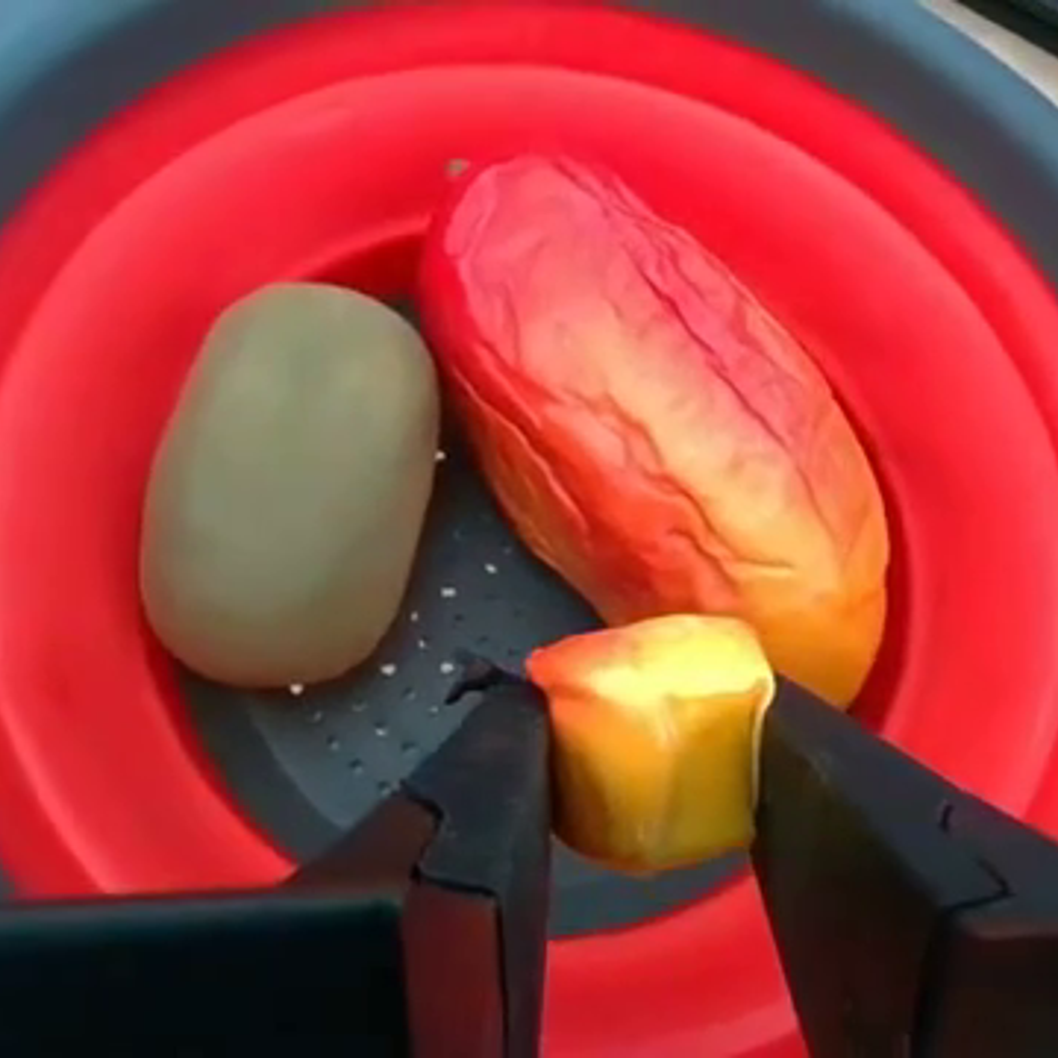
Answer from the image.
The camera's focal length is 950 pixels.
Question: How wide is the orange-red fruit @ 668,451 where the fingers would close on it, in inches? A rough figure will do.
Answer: 2 in

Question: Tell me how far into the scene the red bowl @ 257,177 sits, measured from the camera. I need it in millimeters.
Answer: 172 mm

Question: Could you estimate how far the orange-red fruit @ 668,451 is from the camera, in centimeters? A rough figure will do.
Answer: 15 cm

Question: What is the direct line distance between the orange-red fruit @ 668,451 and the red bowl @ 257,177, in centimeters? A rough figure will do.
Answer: 9 cm

